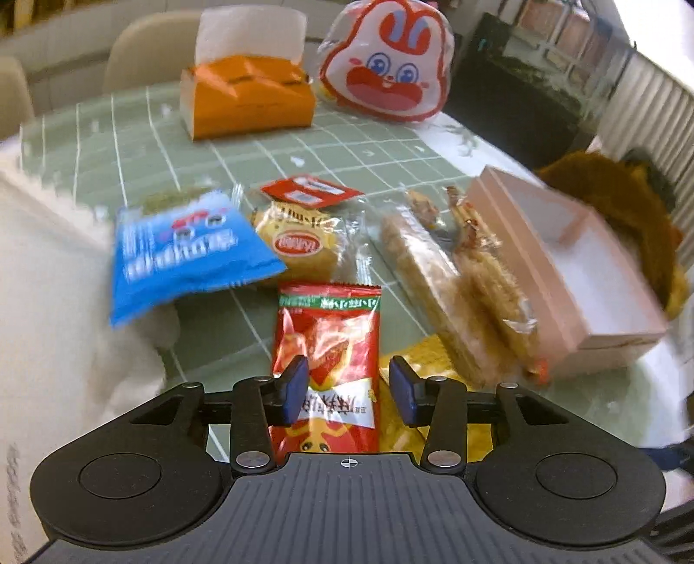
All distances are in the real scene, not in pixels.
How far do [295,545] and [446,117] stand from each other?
0.649 metres

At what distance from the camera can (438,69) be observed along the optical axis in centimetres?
42.0

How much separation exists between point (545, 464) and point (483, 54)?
245.9 cm

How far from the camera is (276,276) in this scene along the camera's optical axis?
0.189m

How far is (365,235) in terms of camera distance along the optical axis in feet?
0.880

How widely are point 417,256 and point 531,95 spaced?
2.101 meters

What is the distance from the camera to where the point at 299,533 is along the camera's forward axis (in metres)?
0.041

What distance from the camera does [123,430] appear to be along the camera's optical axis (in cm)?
6.0

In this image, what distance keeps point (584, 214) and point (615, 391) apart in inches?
9.39

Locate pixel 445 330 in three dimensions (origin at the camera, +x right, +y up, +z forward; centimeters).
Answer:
(6.3, -2.8, 20.2)

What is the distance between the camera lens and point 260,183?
0.282 metres

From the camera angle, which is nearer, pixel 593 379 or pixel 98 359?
pixel 98 359

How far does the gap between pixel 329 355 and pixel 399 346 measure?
69 millimetres

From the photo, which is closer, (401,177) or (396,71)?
(401,177)

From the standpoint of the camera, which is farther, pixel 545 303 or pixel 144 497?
pixel 545 303

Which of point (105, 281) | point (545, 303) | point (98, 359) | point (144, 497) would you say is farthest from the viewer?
point (545, 303)

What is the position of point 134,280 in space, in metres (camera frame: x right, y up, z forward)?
(-0.105, 0.003, 0.135)

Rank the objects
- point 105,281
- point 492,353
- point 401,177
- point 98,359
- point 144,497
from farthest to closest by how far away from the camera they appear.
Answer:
point 401,177 → point 492,353 → point 105,281 → point 98,359 → point 144,497

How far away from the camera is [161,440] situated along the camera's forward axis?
0.197 ft

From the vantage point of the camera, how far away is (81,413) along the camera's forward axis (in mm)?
108

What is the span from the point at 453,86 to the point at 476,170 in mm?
2086

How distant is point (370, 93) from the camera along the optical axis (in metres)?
0.431

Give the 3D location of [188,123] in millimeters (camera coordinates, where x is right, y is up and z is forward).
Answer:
(-183, 188, 306)
